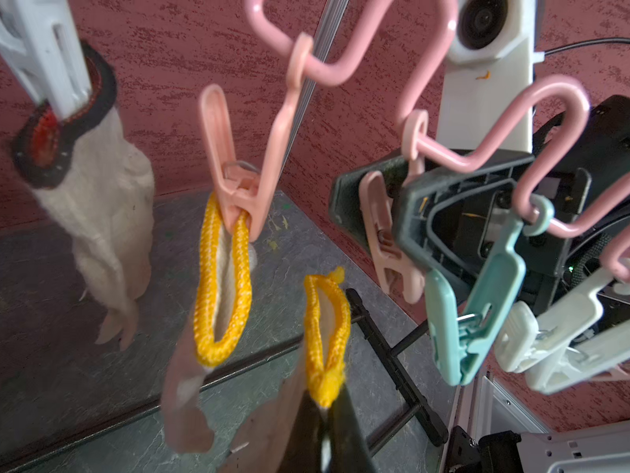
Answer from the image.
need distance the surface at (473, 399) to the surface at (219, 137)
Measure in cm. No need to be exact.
Looks like 73cm.
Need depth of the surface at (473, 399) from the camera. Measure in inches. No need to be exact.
That's 23in.
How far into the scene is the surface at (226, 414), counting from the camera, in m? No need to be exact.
About 0.38m from the camera.
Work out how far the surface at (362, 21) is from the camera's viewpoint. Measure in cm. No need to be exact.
I'd say 7cm.
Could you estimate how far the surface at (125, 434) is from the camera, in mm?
Its depth is about 323mm.
